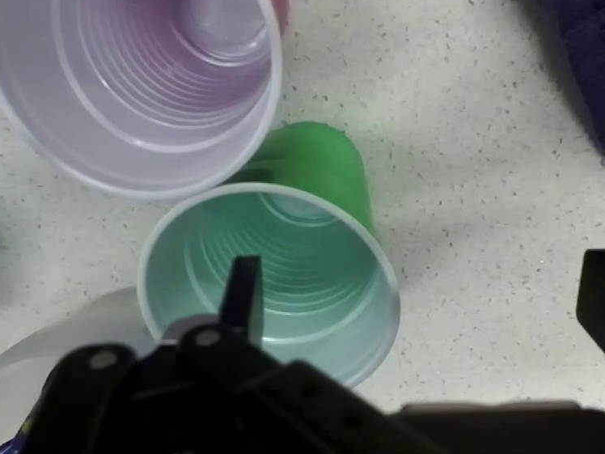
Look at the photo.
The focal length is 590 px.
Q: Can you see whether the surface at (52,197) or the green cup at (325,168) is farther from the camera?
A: the surface at (52,197)
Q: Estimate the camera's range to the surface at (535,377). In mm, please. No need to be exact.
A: approx. 355 mm
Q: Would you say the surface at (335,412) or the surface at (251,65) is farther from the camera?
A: the surface at (251,65)
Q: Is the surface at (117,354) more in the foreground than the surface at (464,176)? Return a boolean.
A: true
